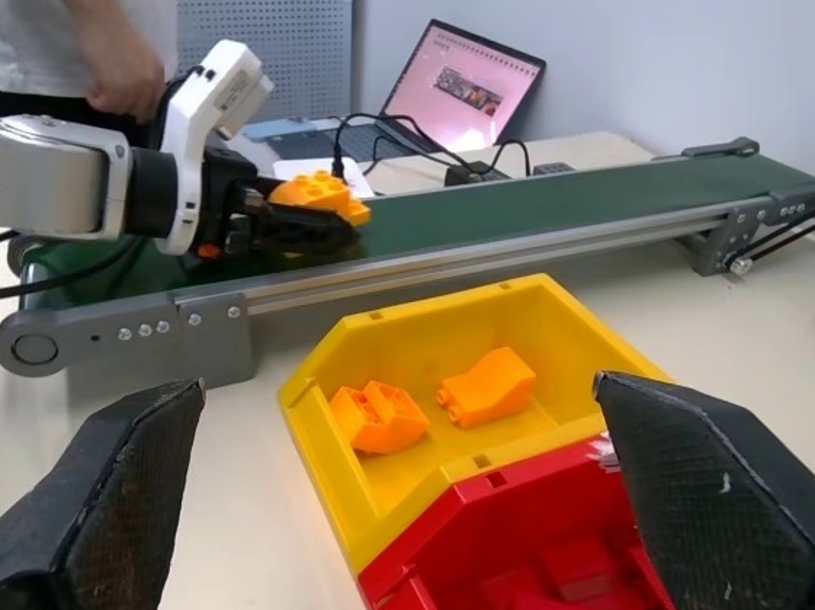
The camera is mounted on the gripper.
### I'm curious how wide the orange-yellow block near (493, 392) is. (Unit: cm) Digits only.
3.5

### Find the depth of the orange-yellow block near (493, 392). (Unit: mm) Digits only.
343

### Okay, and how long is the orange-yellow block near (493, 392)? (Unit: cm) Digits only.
5.5

